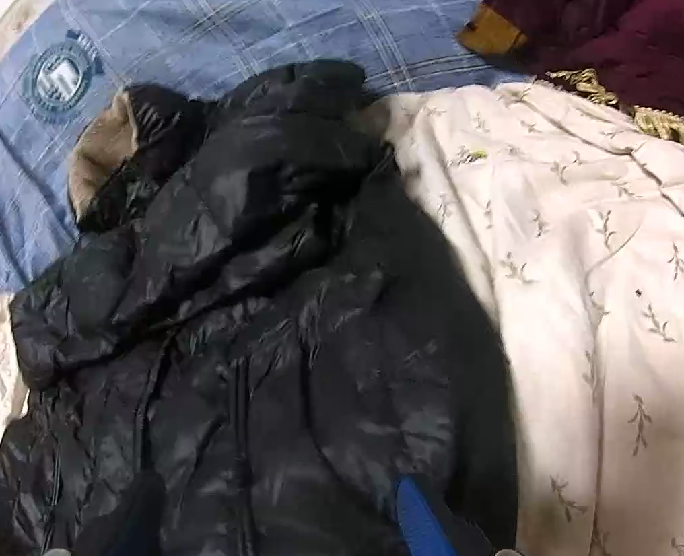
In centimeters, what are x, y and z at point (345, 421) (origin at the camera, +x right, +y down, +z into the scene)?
(0.3, 6.8, 18.9)

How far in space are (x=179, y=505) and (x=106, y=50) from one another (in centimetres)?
55.6

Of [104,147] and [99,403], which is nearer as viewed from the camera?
[99,403]

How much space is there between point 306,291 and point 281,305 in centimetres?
2.1

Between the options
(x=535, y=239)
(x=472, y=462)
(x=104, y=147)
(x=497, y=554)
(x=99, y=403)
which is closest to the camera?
(x=497, y=554)

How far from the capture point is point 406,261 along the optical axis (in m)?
0.230

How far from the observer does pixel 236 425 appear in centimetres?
22.0

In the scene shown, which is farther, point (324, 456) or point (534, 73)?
point (534, 73)

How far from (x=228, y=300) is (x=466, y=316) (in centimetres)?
16.6

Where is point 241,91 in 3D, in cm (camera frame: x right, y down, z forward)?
(-9.1, -19.1, 37.8)

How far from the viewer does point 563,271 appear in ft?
0.657

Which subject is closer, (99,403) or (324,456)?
(324,456)

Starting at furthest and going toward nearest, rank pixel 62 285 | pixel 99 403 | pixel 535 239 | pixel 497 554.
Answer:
1. pixel 62 285
2. pixel 99 403
3. pixel 535 239
4. pixel 497 554

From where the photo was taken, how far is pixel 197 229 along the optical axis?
27.6cm

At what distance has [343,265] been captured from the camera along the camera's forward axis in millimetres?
256

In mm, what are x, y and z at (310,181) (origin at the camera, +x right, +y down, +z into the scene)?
(-19, -64, 268)

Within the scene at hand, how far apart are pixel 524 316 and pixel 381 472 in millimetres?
104

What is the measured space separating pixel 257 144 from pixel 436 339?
17.4 cm

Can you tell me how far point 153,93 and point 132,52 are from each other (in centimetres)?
11.5

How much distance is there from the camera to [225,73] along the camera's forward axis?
17.51 inches

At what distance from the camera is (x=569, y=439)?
15.0 centimetres

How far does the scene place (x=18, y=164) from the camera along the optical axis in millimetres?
505

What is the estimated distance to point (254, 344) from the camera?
0.260 metres
